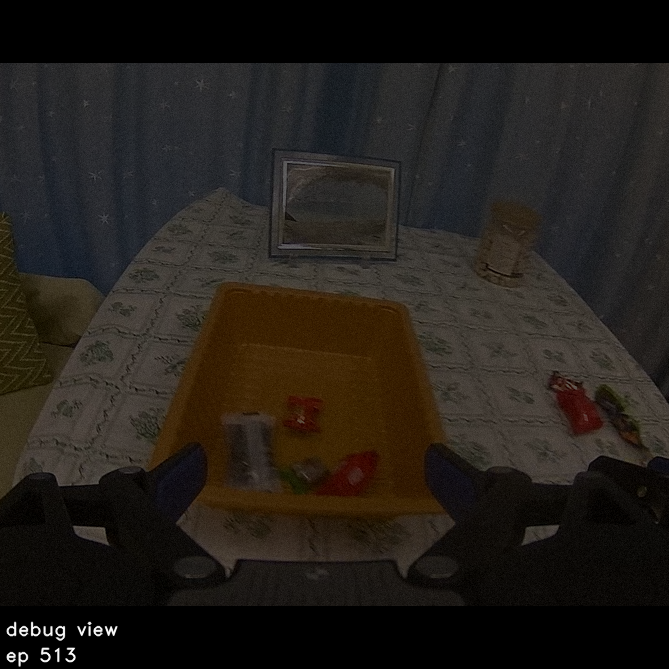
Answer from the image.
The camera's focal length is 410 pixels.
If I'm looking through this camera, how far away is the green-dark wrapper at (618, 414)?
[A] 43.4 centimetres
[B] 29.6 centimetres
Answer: [A]
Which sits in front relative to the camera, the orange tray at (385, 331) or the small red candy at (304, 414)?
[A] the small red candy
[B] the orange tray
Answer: [A]
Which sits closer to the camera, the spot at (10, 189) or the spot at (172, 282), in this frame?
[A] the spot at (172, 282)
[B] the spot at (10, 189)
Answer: [A]
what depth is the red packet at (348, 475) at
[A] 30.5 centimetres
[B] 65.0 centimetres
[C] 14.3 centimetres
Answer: [A]
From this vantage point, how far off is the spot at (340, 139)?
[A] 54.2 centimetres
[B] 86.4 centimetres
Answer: [B]
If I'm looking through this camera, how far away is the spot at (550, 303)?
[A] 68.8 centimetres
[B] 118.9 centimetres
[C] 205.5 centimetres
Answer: [A]
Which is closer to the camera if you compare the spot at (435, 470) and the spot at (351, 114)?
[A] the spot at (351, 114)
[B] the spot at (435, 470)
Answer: [B]
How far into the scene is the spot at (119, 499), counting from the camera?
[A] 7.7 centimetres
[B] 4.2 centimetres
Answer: [A]
